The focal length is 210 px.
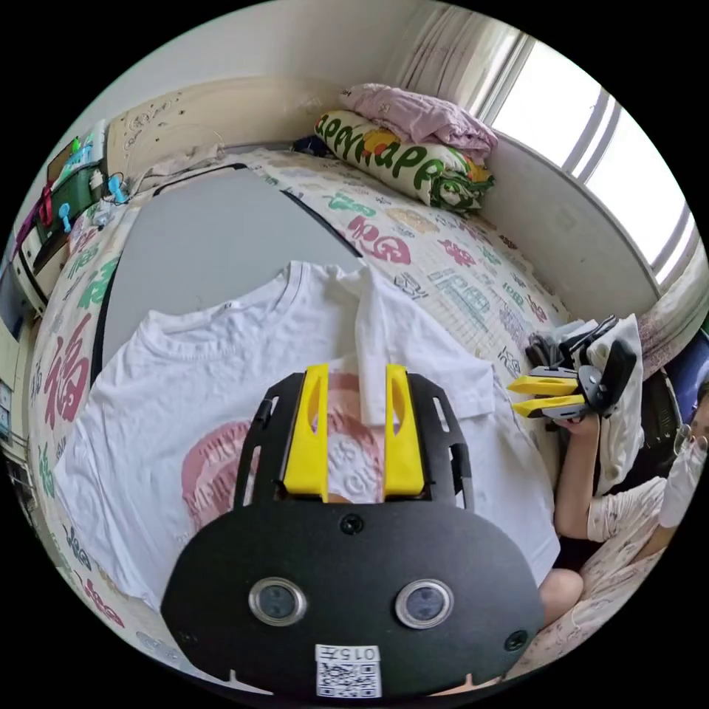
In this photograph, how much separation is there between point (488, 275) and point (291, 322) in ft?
2.474

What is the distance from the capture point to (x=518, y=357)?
18.89 inches

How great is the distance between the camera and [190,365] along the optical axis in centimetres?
24.9

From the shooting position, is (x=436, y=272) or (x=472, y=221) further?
(x=472, y=221)

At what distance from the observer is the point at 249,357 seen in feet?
0.914

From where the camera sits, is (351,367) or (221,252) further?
(221,252)

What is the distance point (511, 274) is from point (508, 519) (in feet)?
3.443

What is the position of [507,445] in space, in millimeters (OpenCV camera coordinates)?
(293, 161, 323)

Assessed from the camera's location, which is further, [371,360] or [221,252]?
[221,252]

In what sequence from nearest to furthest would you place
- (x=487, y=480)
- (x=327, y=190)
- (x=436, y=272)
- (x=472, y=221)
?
(x=487, y=480) < (x=436, y=272) < (x=327, y=190) < (x=472, y=221)

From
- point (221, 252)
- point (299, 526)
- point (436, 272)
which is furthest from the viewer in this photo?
point (436, 272)

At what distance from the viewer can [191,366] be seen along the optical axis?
249mm

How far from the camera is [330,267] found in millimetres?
404

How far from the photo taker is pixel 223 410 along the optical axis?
237 millimetres

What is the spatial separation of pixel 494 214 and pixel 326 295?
64.85 inches

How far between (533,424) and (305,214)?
0.837m

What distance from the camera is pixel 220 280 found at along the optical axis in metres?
0.335

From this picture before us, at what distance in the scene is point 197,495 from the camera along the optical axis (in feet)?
0.590

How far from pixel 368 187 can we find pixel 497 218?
3.399ft

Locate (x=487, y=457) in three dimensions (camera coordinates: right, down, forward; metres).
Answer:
(0.227, 0.164, 0.298)

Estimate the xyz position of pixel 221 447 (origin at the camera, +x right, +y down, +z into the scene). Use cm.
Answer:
(-17.2, 10.6, 21.6)

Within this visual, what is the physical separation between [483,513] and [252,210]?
35.79 inches

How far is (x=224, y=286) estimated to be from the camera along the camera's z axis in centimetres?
32.9
